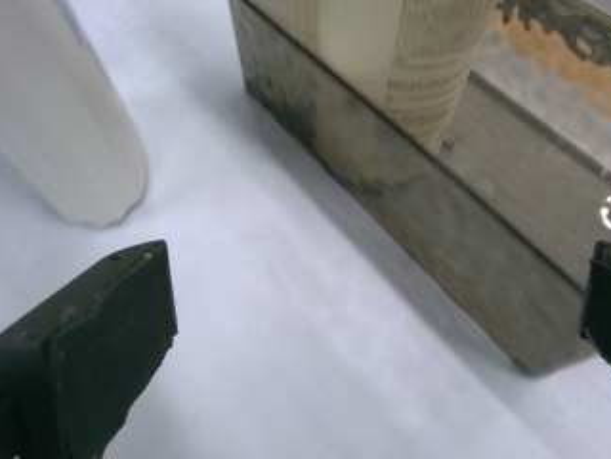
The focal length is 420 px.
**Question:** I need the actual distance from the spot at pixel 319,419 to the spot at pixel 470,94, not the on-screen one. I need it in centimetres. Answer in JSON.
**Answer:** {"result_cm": 23.7}

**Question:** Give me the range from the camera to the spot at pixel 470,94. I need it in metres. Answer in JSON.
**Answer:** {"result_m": 0.288}

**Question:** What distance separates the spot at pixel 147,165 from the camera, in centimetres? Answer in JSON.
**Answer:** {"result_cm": 26.1}

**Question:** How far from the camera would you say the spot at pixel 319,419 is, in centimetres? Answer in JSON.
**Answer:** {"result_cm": 18.6}

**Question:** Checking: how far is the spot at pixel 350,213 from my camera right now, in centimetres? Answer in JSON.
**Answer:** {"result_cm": 24.1}

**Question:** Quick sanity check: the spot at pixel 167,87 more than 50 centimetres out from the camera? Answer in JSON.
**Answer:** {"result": false}

